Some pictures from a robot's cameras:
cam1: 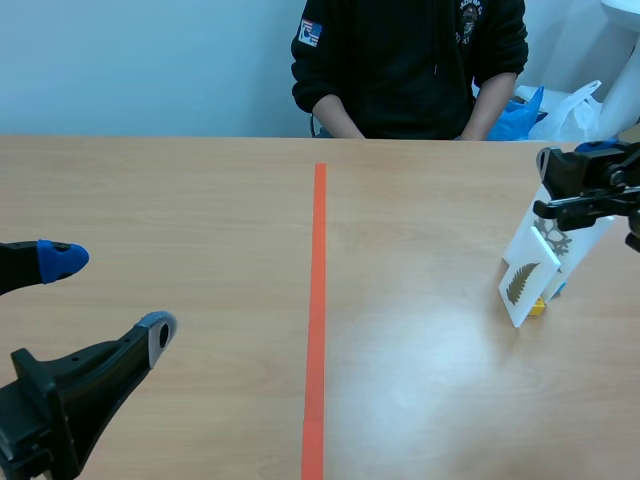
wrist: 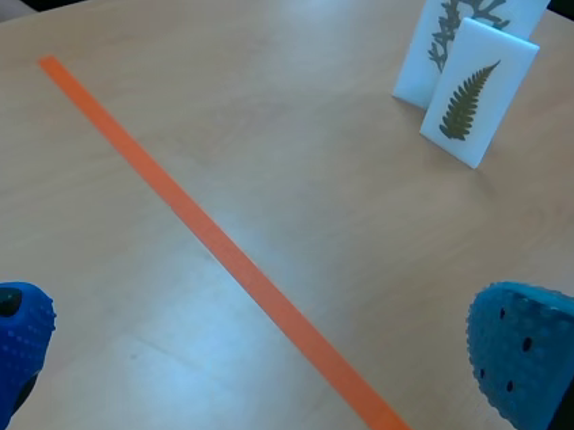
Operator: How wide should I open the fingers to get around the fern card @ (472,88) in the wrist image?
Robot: 6.1 cm
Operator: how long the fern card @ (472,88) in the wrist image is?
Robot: 10.2 cm
